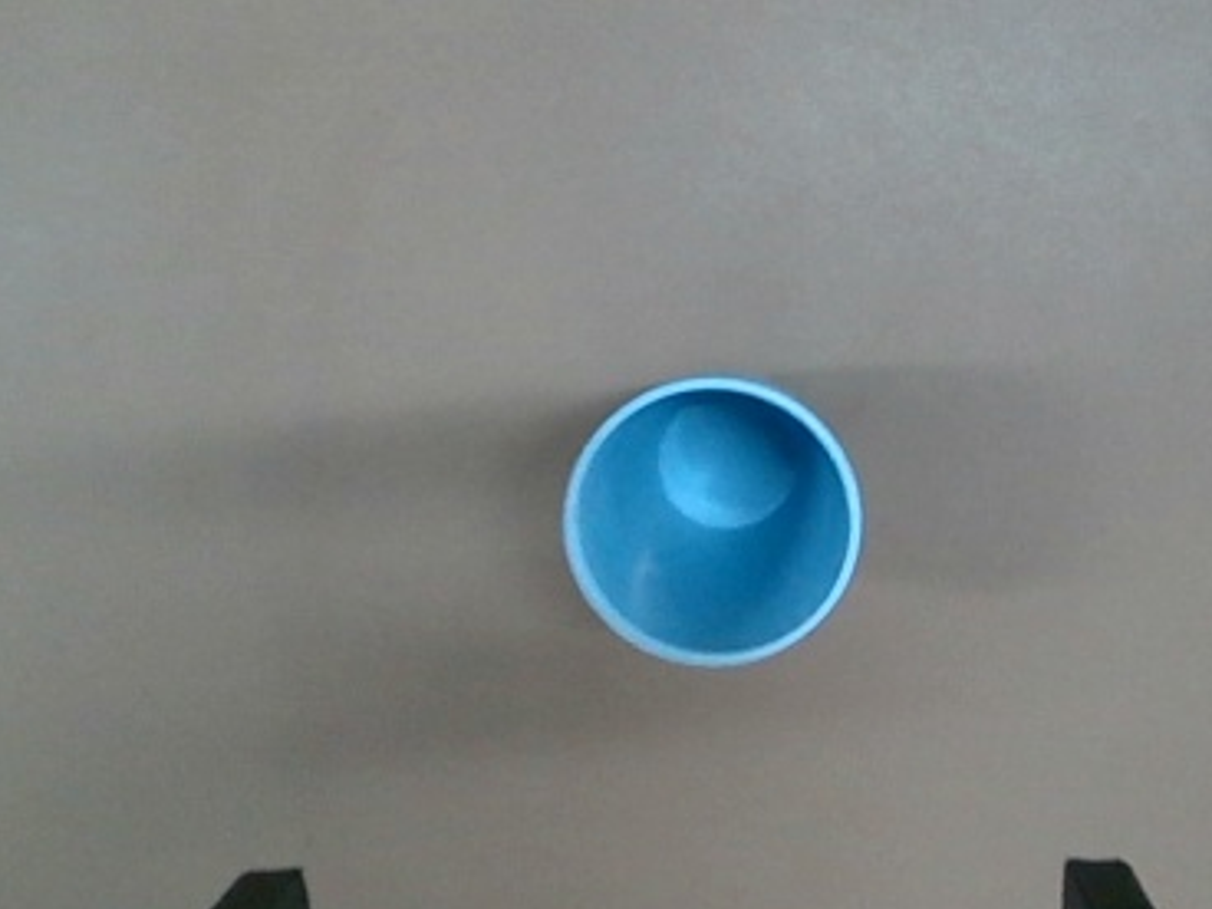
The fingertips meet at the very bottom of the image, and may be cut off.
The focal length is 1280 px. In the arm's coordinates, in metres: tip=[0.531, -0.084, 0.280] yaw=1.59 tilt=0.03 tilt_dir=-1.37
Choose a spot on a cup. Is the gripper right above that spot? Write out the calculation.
Cup: pixel (716, 518)
Where the gripper would land: (755, 496)
Error right in the image: about -0.014 m
Error up in the image: about -0.008 m
Image right, in the arm's axes = (cos(yaw), sin(yaw)) = (cos(1.59), sin(1.59)) = (-0.019, 1.000)
Image up, in the arm's axes = (-sin(yaw), cos(yaw)) = (-1.000, -0.019)
Move = error right * image right + error up * image up = -0.014 * (-0.019, 1.000) + (-0.008) * (-1.000, -0.019) = (0.008, -0.014) m
Target = tip + move = (0.531, -0.084) + (0.008, -0.014) = (0.539, -0.098) m
Distance to move = sqrt(0.008^2 + (-0.014)^2) = 0.016 m
Lined up (within 0.02 m)? 0.016 < 0.02, so yes
